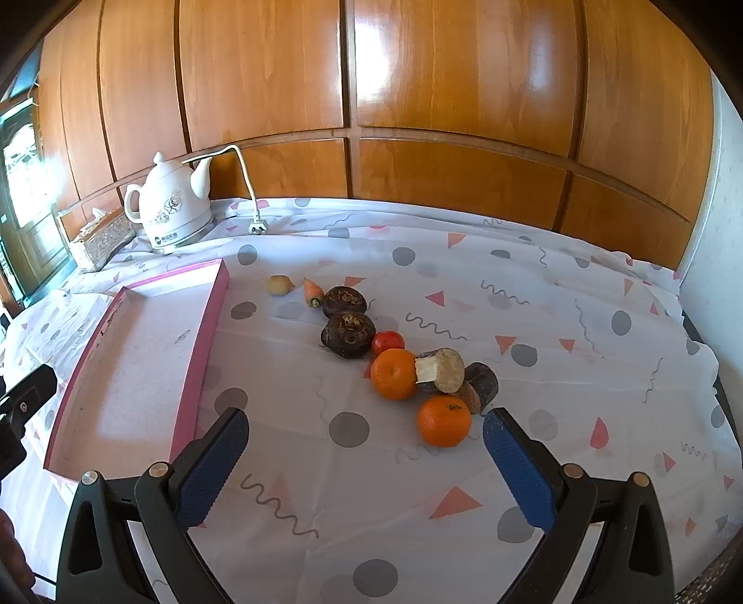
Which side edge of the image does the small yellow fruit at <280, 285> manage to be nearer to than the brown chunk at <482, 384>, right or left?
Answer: left
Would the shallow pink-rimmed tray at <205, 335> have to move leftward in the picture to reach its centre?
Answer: no
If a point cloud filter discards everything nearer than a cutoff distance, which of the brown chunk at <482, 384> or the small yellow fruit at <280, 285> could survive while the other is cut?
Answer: the small yellow fruit
